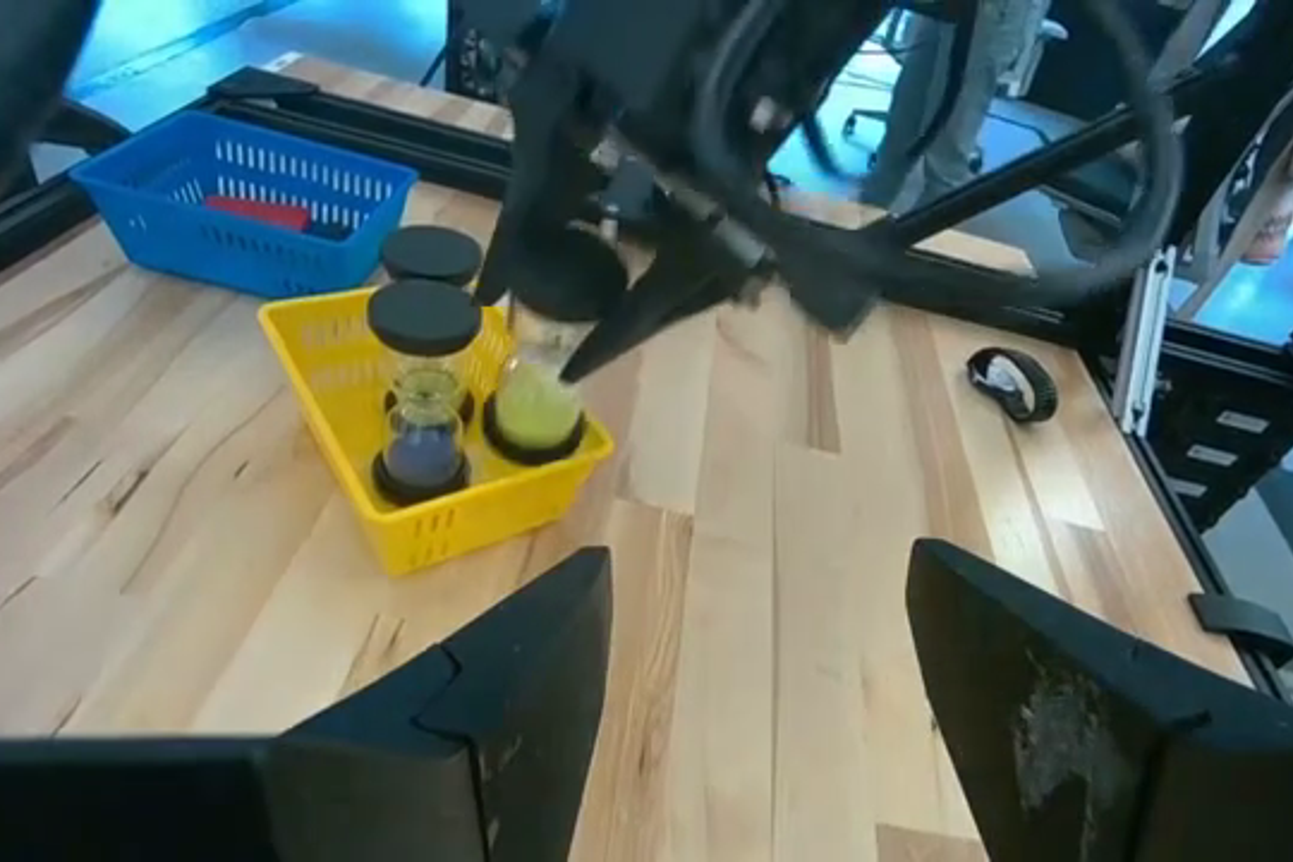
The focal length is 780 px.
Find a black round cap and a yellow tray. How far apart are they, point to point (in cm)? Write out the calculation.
Black round cap: at (425, 314), depth ≈ 32.2 cm
Yellow tray: at (336, 360), depth ≈ 39.6 cm
Offset in the image plane ≈ 7.3 cm
Depth offset = 39.6 - 32.2 = 7.4 cm
Total distance = √(offset in the image plane² + depth offset²) = √(7.3² + 7.4²) = 10.4 cm
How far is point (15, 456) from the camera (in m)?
0.34
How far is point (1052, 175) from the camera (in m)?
0.58
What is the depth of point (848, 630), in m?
0.38
